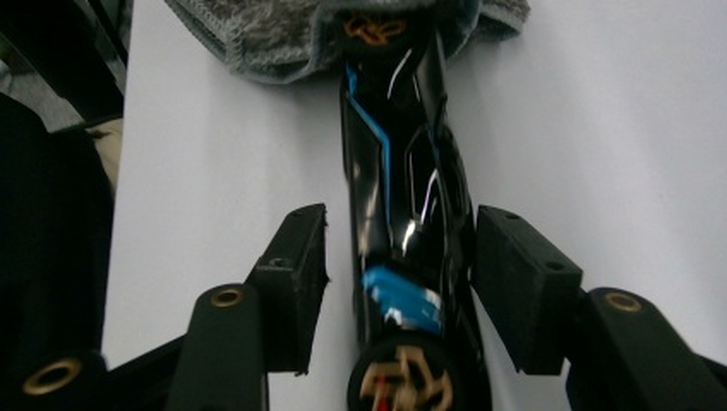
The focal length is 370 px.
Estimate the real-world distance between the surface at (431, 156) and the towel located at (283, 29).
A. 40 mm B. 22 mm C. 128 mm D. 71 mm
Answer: D
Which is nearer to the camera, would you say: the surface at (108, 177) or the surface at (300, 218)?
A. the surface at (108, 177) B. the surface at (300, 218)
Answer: B
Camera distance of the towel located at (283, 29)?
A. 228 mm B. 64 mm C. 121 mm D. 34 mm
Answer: C
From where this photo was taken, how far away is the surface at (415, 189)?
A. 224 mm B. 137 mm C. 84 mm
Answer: C
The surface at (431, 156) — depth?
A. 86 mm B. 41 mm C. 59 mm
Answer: A
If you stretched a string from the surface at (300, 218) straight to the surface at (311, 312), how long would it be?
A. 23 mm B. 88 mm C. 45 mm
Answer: A
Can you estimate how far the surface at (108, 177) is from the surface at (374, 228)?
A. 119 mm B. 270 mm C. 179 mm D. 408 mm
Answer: B
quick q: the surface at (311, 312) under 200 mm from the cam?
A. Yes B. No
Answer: A
